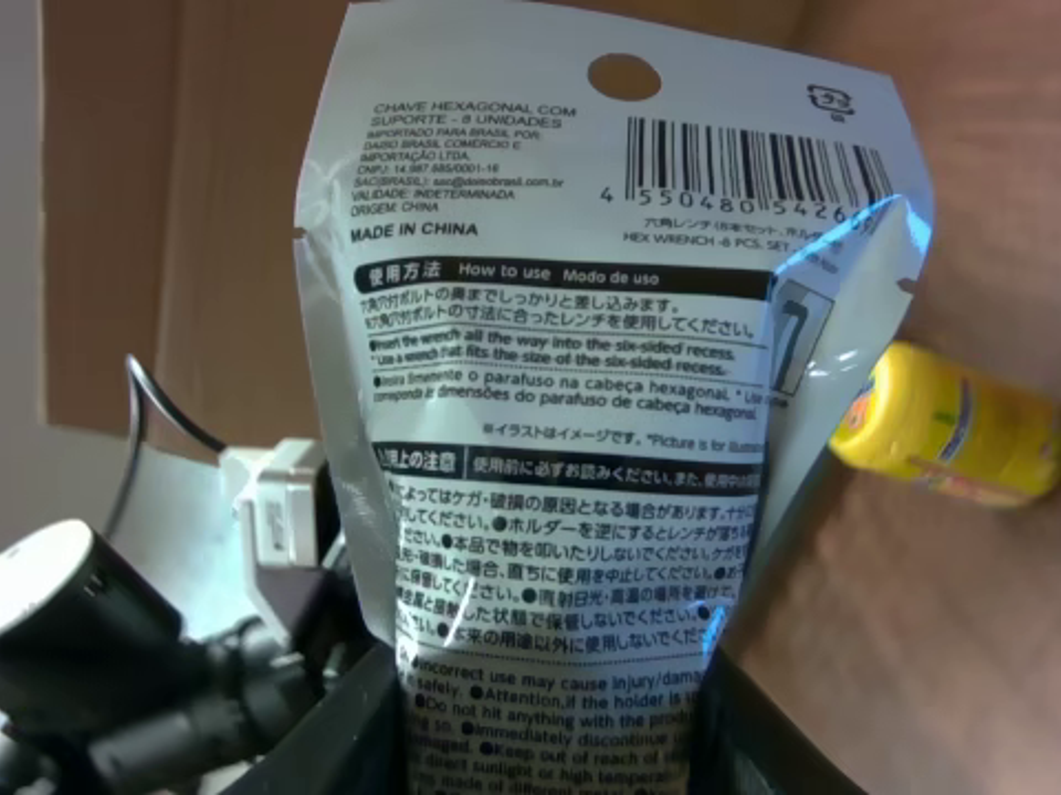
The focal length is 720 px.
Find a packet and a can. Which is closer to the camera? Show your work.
Packet: pixel (608, 272), depth ≈ 7.9 cm
Can: pixel (942, 429), depth ≈ 28.8 cm
Depths: 7.9 < 28.8
Closer: packet
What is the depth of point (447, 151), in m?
0.084
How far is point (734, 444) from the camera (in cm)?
7.9
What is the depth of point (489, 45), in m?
0.092
